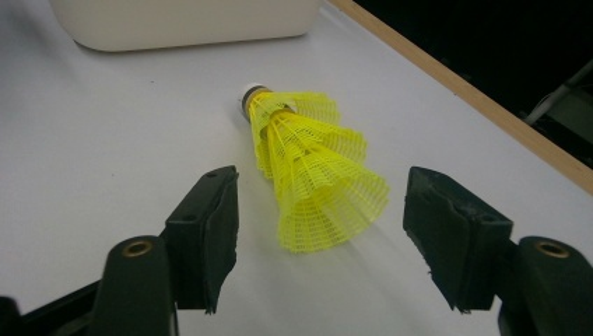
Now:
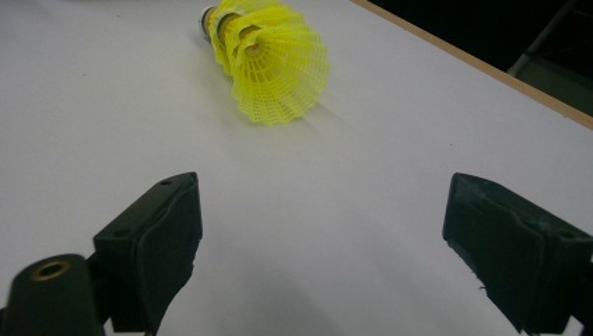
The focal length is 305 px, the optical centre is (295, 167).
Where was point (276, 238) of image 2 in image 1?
out of view
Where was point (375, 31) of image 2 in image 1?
[424, 97]
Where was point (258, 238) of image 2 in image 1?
out of view
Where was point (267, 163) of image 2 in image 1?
[308, 313]
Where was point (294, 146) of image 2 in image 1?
[337, 284]
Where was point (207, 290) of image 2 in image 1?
out of view
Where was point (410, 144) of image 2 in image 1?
hidden
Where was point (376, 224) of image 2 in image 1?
out of view
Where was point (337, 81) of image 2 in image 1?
[385, 178]
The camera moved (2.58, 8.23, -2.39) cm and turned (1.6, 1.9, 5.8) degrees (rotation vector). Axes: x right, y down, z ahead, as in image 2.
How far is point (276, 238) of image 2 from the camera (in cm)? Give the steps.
Match in image 1: out of view, so can't triangulate
Depth ≈ 14.7 cm
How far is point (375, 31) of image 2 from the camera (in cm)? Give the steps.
Match in image 1: (424, 97)
Lens distortion: small
Without the rotation = (424, 97) rotated by (-1.6, -1.9, -5.8) degrees = (404, 95)
Shift in y = 95 - 31 = 64 px
Pixels from centre = 95 - 167 = -72 px
Depth = (focal length × move down - pixels from centre × move ahead) / shift = (305 × 8.23 - (-72) × (-2.39)) / 64 = (2510.15 - 172.08) / 64 = 2338.07 / 64 = 36.5 cm
